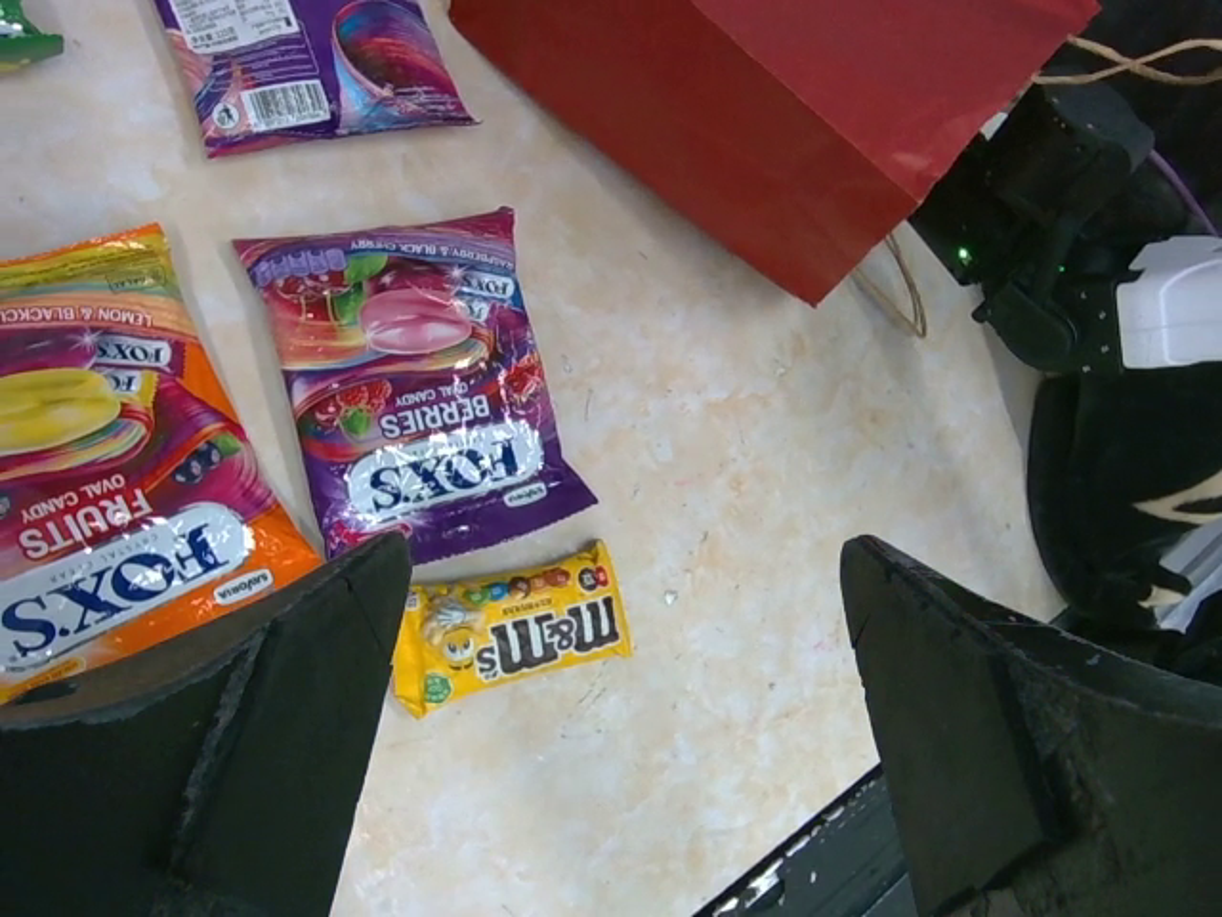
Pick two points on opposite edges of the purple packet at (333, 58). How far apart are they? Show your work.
True size ≈ 12.0 cm
Endpoints: (185, 79), (436, 45)
Apparent size = √((436 - 185)² + (79 - 45)²) = 253 px
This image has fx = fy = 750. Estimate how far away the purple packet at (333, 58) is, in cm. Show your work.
Depth = focal length × true size / apparent size = 750 × 12.0 / 253 = 35.6 cm
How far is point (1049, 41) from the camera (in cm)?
36.6
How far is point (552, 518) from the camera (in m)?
0.385
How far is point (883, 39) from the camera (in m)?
0.331
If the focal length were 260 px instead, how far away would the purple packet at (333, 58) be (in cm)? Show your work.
Depth = focal length × true size / apparent size = 260 × 12.0 / 253 = 12.3 cm
